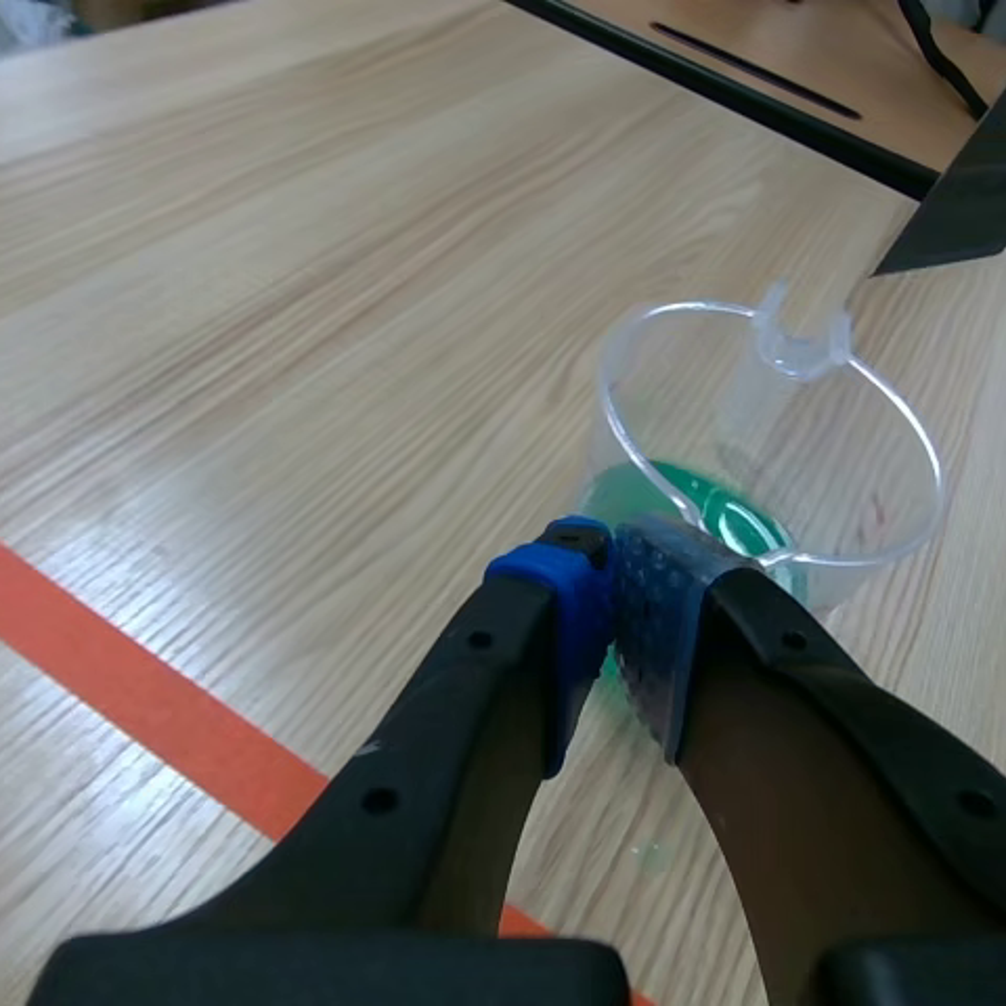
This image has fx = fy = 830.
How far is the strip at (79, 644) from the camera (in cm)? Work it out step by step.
Physical span ~ 1.9 cm
Edge pixels: (55, 679), (99, 617)
Span in pixels = sqrt((99 - 55)**2 + (679 - 617)**2) = 76 px
Distance = focal length * physical span / span in pixels = 830 * 1.9 / 76 = 20.8 cm
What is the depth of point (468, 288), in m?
0.36
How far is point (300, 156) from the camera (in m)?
0.39
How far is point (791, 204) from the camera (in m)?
0.49
